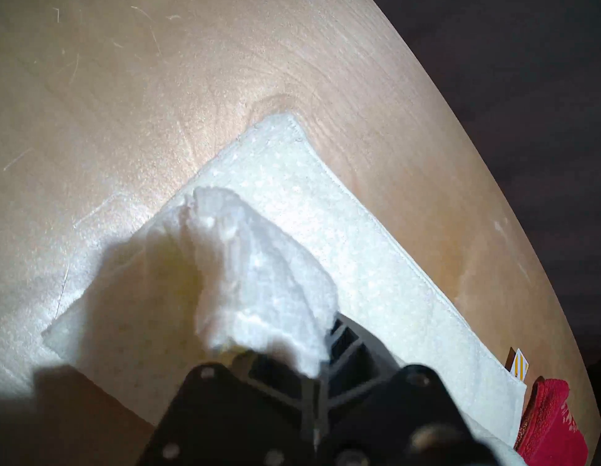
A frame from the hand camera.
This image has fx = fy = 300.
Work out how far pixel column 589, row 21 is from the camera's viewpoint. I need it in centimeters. 43.8
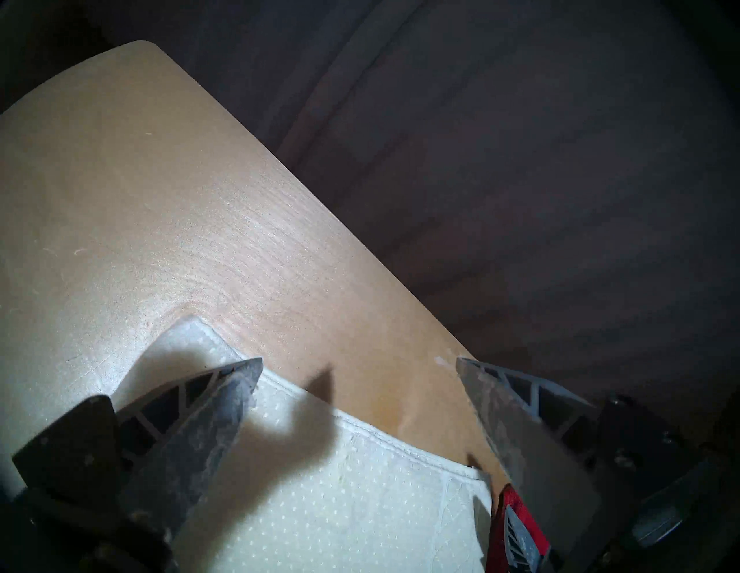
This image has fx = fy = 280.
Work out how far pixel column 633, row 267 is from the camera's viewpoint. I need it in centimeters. 66.3
